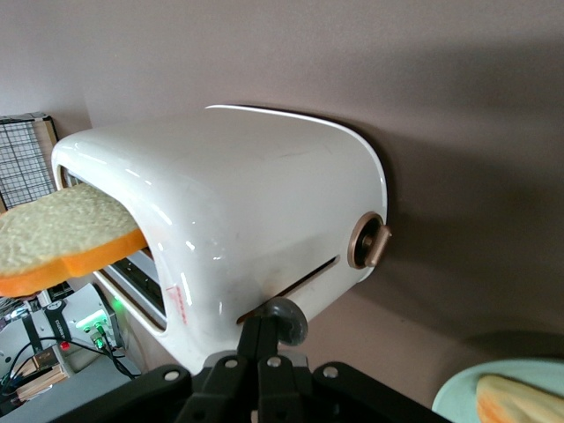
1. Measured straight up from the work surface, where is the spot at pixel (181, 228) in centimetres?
15.6 centimeters
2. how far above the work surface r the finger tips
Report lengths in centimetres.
14.2 centimeters
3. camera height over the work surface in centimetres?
22.0 centimeters
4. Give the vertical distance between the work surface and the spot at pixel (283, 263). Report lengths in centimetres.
11.8 centimeters
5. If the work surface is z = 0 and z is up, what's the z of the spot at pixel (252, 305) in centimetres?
13.9 centimeters
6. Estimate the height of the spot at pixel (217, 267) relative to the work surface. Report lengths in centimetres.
15.1 centimeters
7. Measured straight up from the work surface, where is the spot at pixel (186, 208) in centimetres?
15.1 centimeters
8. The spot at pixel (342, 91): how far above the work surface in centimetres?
0.0 centimeters
